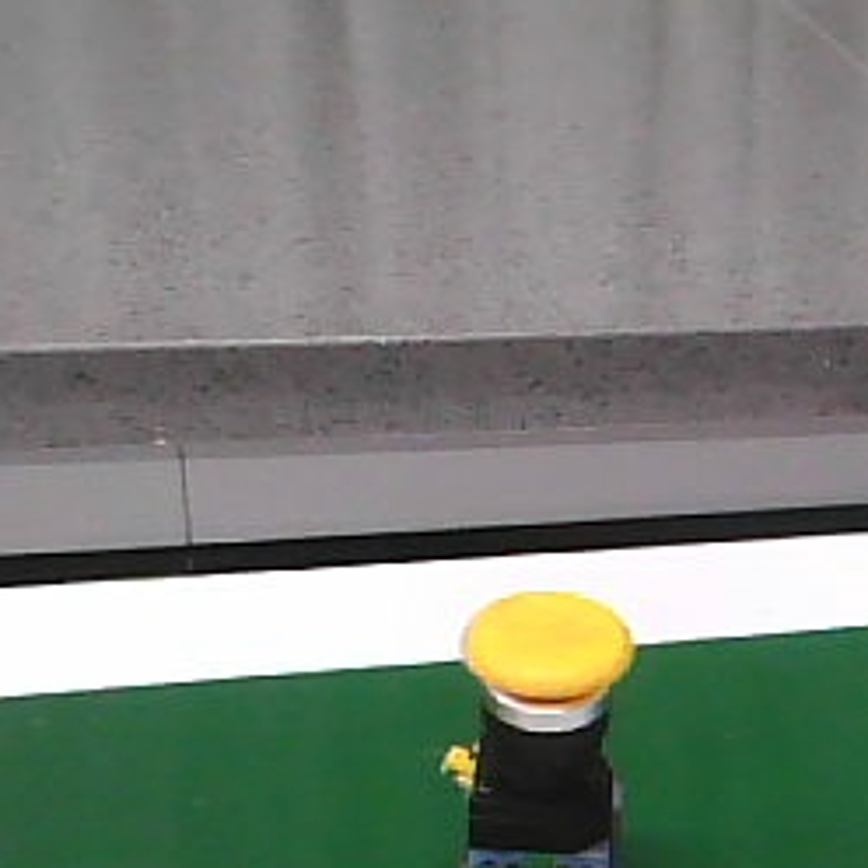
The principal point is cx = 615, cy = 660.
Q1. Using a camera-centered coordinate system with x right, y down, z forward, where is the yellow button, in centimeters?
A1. [-1.5, -0.3, 37.5]

